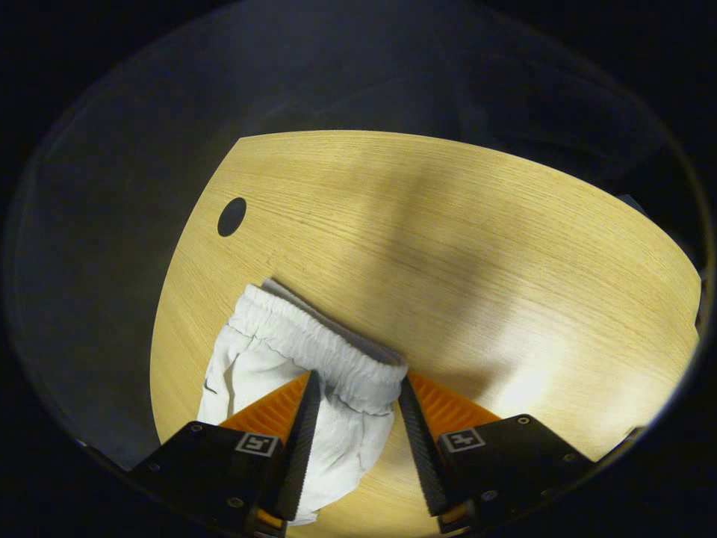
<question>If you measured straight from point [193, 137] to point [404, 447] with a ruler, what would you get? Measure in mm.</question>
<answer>486 mm</answer>
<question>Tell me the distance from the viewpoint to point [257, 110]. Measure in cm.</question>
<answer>30.3 cm</answer>
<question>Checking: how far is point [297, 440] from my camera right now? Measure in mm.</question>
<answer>70 mm</answer>
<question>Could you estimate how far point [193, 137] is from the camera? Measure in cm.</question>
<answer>24.6 cm</answer>
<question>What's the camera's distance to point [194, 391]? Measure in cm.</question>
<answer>22.4 cm</answer>
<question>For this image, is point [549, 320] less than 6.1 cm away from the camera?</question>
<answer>No</answer>
